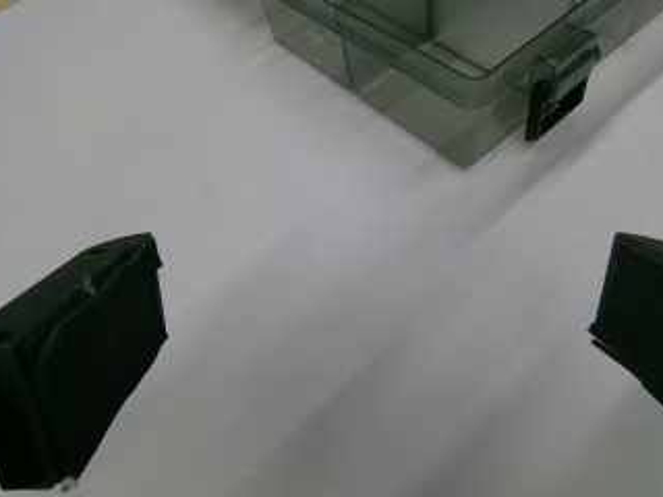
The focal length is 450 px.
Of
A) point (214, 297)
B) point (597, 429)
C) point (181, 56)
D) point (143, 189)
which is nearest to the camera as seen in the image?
point (597, 429)

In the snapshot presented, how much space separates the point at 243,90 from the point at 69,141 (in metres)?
0.085

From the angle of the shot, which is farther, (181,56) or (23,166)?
(181,56)

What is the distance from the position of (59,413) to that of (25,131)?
0.210m

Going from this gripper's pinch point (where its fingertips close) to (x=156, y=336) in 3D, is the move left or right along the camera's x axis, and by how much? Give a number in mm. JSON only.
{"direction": "left", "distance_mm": 48}

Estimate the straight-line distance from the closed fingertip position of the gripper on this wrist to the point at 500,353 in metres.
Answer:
0.048

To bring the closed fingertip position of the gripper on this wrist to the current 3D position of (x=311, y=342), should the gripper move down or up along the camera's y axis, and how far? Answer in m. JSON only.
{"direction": "down", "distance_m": 0.027}

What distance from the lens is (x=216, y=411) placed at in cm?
13.5

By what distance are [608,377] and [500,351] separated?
0.095 ft

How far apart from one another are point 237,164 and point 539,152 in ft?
0.386

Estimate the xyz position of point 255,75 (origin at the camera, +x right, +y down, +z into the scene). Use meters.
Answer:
(-0.036, -0.082, 0.215)

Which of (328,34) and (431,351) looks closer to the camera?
(431,351)

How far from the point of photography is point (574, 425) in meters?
0.116

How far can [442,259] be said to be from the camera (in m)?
0.147

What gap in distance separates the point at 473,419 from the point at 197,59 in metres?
0.209

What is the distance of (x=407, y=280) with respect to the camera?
0.478 ft

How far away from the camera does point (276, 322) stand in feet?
0.482

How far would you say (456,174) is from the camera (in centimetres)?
16.3

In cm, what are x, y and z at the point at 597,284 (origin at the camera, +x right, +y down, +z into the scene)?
(8.1, 1.1, 13.3)

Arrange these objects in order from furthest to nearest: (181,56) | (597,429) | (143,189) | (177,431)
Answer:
(181,56)
(143,189)
(177,431)
(597,429)

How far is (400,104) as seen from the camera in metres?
0.168

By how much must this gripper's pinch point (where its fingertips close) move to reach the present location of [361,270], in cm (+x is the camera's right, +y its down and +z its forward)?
(-0.4, 0.5, 4.0)

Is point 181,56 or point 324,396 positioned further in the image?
point 181,56

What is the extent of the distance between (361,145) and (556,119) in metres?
0.073

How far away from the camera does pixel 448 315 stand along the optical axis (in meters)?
0.137

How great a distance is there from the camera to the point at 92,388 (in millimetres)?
70

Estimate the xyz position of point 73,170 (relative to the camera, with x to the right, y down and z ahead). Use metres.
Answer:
(-0.114, -0.034, 0.202)
